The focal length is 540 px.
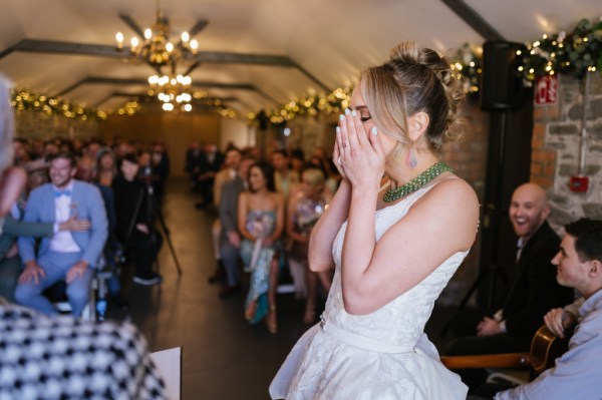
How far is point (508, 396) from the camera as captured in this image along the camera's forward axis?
2199 millimetres

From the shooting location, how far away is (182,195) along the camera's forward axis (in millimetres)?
15773

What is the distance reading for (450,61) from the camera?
1.49 m

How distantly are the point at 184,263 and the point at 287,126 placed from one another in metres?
8.78

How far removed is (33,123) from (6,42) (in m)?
4.47

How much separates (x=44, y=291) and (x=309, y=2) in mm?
4666

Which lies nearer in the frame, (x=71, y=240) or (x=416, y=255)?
(x=416, y=255)

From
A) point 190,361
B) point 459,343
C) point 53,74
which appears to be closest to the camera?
point 459,343

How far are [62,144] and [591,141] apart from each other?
7.76 meters

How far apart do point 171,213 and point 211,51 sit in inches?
140

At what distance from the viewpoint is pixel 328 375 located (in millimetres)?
1374

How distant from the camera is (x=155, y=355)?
1896mm

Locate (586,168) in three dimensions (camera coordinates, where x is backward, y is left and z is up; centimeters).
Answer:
(-366, -194, 21)

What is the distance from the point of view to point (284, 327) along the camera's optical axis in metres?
4.54

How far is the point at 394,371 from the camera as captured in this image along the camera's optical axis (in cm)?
132

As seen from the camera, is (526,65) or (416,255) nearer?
(416,255)

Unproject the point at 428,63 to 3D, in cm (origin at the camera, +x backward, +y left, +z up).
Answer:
(-138, -33, 35)

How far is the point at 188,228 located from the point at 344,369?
8679mm

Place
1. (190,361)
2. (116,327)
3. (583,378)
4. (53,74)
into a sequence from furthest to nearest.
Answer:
(53,74) → (190,361) → (583,378) → (116,327)

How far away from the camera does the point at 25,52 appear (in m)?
9.09

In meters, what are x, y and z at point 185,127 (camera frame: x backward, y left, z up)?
(-24.14, 5.19, 3.23)

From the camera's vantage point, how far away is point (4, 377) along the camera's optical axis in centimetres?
69
